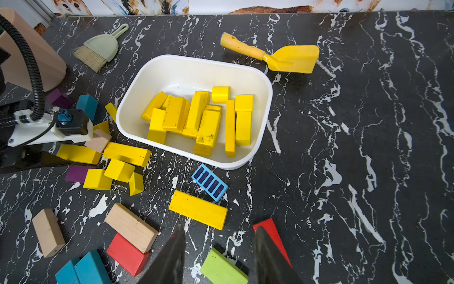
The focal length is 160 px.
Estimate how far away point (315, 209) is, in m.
0.235
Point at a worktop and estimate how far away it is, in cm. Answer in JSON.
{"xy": [344, 171], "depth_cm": 24.7}
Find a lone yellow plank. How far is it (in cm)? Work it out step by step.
Position in the image: (198, 210)
Endpoints: (171, 199), (225, 219)
Size in pixels = sqrt((225 - 171)^2 + (219 - 199)^2) = 58 px
True size ≈ 9.0 cm
Depth = focal length * true size / size in pixels = 160 * 9.0 / 58 = 24.8 cm
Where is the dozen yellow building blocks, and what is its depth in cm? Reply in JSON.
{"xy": [203, 122], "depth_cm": 27.7}
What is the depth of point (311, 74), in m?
0.315
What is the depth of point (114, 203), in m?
0.270
